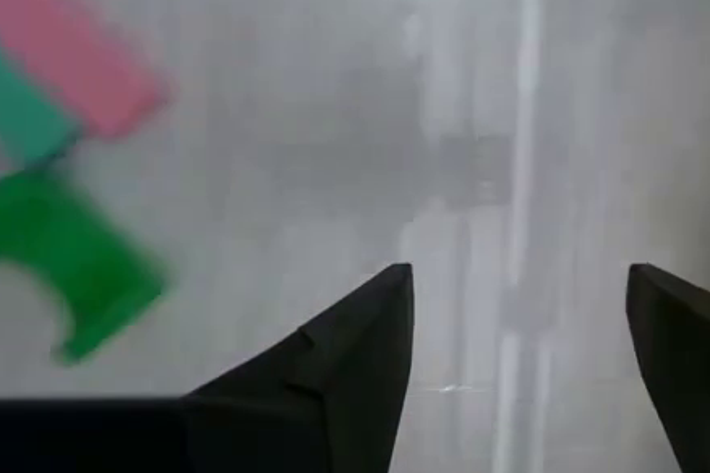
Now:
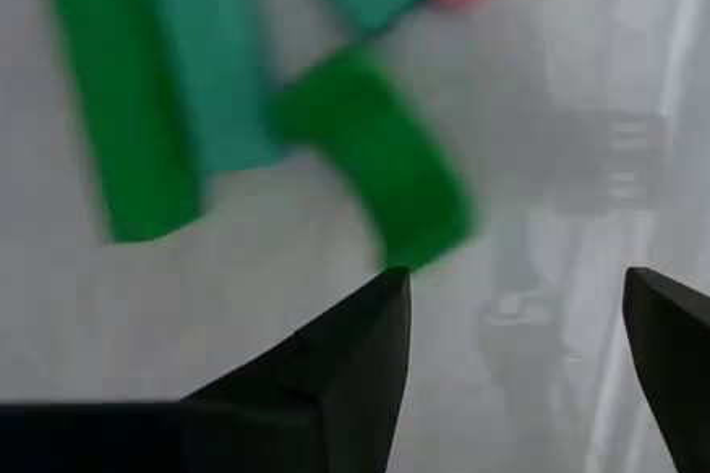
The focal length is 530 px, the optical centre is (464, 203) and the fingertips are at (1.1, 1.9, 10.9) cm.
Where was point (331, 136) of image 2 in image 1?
[15, 241]
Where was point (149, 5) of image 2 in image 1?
out of view
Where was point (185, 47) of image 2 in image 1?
out of view
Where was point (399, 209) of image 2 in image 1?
[82, 284]
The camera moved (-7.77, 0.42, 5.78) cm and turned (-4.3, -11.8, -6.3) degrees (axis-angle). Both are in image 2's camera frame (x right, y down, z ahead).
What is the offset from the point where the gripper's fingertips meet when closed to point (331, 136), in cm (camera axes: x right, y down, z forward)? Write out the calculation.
Same point in image 1: (15, 241)
Lens distortion: small
Corrected for the turn = (15, 241) rotated by (4.3, 11.8, 6.3) degrees = (177, 161)
Shift in x = 177 - 331 = -154 px
Pixels from centre = 177 - 464 = -287 px
Depth = (focal length * move right - pixels from centre * move ahead) / shift = (530 * (-7.77) - (-287) * 5.78) / (-154) = (-4118.1 - (-1658.86)) / (-154) = -2459.24 / (-154) = 16.0 cm
Right of the camera = (x - centre x) * depth / focal length = (331 - 464) * 16.0 / 530 = -4.0 cm
Down from the camera = (y - centre y) * depth / focal length = (136 - 203) * 16.0 / 530 = -2.0 cm
From the fingertips = (right, down, depth) - fingertips = (-4.0, -2.0, 16.0) - (1.1, 1.9, 10.9) = (-5.1, -3.9, 5.1) cm
Between the fingers? no
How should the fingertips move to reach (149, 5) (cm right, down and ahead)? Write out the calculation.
Same point in image 1: out of view, so can't triangulate
Depth: about 14.3 cm
Right of the camera = (x - centre x) * depth / focal length = (149 - 464) * 14.3 / 530 = -8.5 cm
Down from the camera = (y - centre y) * depth / focal length = (5 - 203) * 14.3 / 530 = -5.3 cm
From the fingertips = (right, down, depth) - fingertips = (-8.5, -5.3, 14.3) - (1.1, 1.9, 10.9) = (-9.6, -7.2, 3.4) cm
Between the fingers? no
